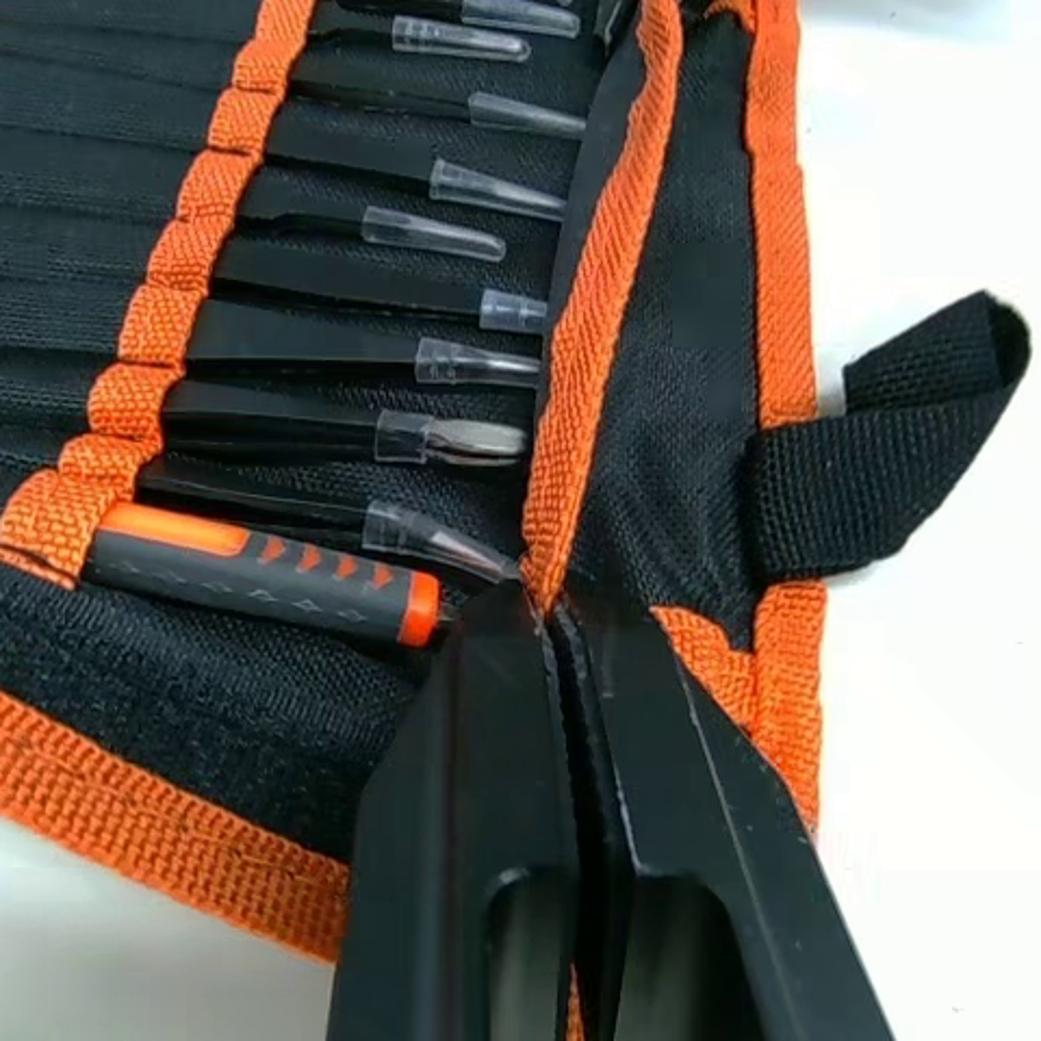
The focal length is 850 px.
Which way, right or left, is the correct direction to pan the camera to centre the black tweezer?
Answer:
left
Would pulling the black tweezer to the left bring it closer to the centre of the photo?
Answer:
no
